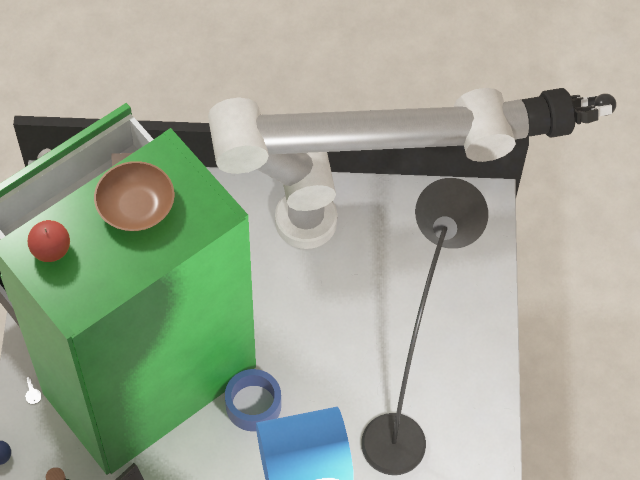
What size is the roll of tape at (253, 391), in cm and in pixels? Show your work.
Actual size: about 10.9 cm
Opposite edges: (253, 369), (253, 431)
Size in the image = 431 - 369 = 62 px
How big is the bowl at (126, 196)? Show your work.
Actual size: about 11.7 cm
Opposite edges: (94, 196), (173, 196)
Size in the image = 173 - 94 = 79 px
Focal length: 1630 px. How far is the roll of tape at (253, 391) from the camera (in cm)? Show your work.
Distance = focal length * actual size / size in the image = 1630 * 10.9 / 62 = 286.6 cm
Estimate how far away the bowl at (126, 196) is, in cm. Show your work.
Distance = focal length * actual size / size in the image = 1630 * 11.7 / 79 = 241.4 cm
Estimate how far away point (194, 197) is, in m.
2.456
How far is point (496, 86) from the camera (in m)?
4.008
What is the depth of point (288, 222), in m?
3.041
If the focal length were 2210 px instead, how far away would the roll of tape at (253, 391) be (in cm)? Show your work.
Distance = focal length * actual size / size in the image = 2210 * 10.9 / 62 = 388.5 cm
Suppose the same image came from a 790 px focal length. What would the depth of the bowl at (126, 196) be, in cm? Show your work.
Distance = focal length * actual size / size in the image = 790 * 11.7 / 79 = 117.0 cm
